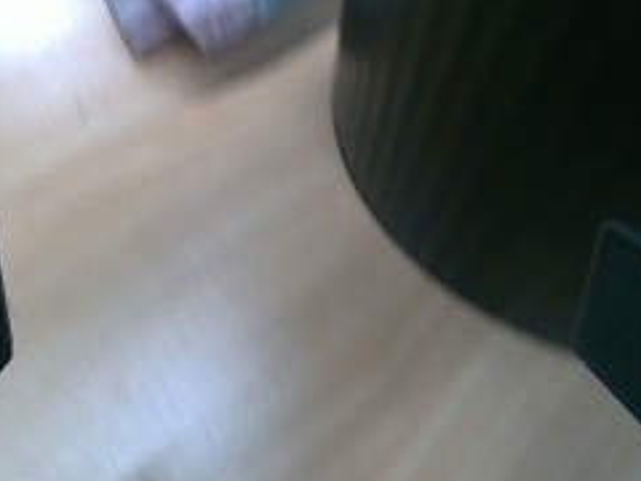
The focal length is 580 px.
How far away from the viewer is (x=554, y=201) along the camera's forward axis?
13.5cm

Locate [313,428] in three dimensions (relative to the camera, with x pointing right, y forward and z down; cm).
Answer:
(-0.2, 16.5, 5.4)

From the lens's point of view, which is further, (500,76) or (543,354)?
(543,354)

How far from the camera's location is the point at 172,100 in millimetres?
223

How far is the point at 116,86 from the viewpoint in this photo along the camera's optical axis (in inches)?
8.81

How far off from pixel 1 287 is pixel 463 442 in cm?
13.5

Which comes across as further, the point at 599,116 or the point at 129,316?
the point at 129,316

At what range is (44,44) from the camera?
23.2cm

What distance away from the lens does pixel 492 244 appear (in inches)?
6.34

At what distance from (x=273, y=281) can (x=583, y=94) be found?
0.104m

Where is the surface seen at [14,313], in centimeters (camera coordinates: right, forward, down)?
(-9.5, 17.0, 2.3)

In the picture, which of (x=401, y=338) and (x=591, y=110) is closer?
(x=591, y=110)

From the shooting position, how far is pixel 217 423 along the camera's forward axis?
6.38 inches

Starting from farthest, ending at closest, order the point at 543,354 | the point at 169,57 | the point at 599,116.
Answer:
the point at 169,57 → the point at 543,354 → the point at 599,116

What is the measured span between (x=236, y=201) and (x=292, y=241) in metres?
0.025

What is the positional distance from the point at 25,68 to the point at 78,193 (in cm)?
7.0

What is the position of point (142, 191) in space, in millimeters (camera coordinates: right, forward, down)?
(-63, 200, -18)

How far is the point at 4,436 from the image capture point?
152 mm

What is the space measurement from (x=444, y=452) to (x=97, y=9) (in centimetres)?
22.4

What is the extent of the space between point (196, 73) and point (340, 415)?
146mm

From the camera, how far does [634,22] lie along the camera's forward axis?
0.106m

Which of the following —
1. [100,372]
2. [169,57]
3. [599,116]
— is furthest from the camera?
[169,57]

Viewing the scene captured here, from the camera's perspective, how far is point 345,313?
0.185 metres
